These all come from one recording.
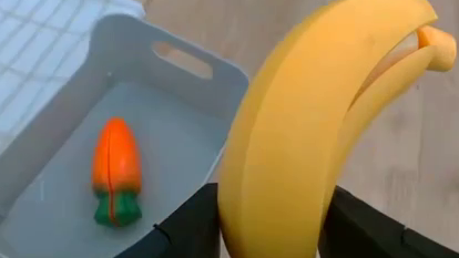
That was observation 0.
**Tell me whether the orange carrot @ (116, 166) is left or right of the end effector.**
left

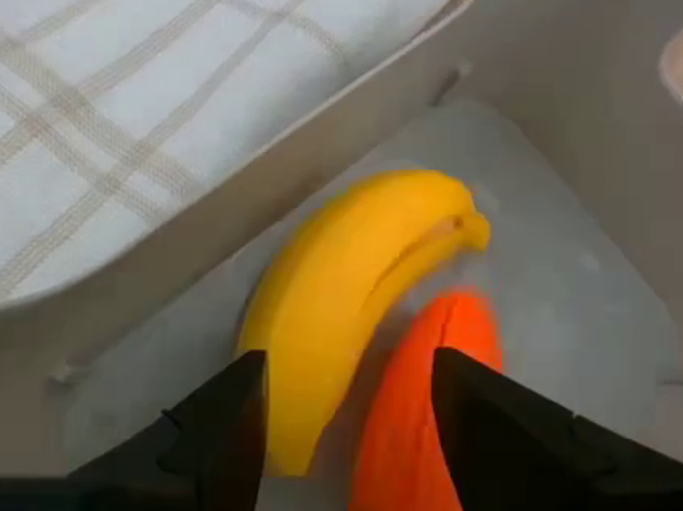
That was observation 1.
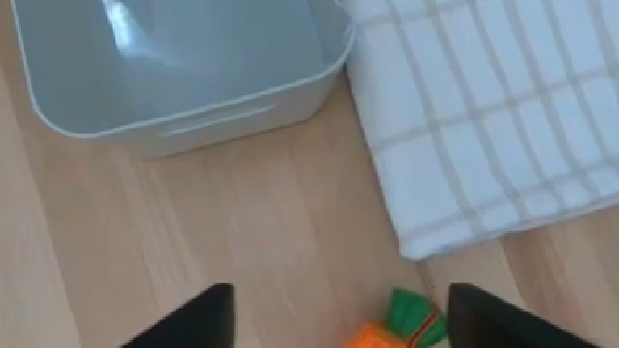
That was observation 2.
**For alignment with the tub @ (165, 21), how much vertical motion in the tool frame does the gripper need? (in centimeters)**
6.0 up

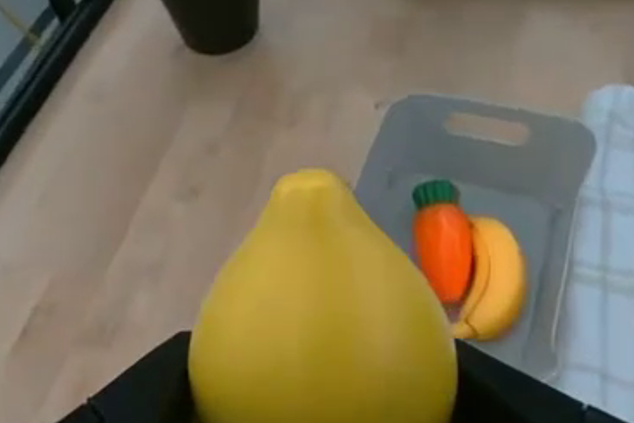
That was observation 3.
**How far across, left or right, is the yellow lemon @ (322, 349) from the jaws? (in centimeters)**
0.4 to the left

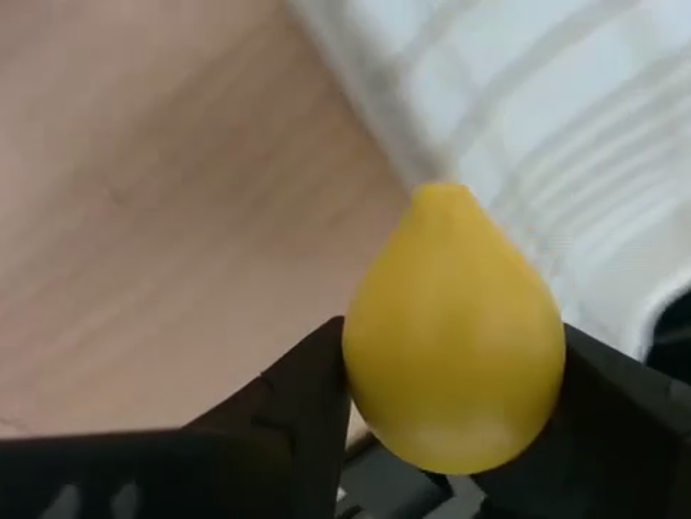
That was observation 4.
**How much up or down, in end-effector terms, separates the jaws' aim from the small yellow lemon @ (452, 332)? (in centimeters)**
2.0 up

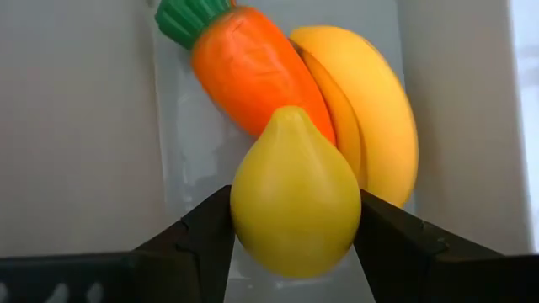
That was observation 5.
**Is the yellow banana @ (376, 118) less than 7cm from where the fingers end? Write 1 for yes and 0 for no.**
1

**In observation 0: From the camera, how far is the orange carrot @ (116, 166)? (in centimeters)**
26.9

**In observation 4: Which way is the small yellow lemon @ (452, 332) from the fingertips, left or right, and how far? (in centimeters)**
0.4 to the left

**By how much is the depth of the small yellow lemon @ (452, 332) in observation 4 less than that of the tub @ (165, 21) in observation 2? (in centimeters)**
22.2

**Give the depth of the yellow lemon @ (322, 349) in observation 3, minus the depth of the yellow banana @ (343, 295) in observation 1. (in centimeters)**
-5.2

